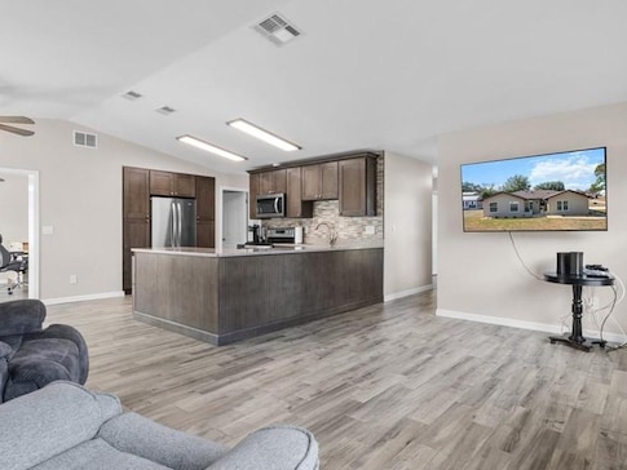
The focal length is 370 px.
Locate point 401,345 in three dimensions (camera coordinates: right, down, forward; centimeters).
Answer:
(88, 111, 370)

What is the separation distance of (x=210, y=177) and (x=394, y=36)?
573 centimetres

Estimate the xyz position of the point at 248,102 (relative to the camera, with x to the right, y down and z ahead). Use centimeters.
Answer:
(-78, -161, 463)

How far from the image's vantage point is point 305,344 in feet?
12.5

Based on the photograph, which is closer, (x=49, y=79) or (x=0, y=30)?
(x=0, y=30)

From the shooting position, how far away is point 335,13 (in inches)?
114

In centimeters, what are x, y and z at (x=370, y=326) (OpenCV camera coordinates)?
(69, 111, 450)

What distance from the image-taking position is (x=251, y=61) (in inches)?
146

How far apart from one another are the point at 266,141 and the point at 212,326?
3.18 meters

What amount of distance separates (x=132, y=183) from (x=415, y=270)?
5.37 m

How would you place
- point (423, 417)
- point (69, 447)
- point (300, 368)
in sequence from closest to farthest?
1. point (69, 447)
2. point (423, 417)
3. point (300, 368)

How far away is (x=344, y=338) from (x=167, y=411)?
2017 mm

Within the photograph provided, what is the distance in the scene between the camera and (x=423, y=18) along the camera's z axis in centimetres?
281

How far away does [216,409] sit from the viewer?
2390 millimetres

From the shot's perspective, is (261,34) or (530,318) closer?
(261,34)

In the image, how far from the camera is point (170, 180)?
737cm

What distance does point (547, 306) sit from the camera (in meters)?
4.06

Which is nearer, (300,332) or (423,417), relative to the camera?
(423,417)

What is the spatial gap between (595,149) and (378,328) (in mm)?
2900

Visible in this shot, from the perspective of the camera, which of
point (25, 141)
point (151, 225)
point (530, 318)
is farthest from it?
point (151, 225)

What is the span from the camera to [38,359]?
200cm

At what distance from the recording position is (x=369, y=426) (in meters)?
2.16

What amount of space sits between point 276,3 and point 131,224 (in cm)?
526
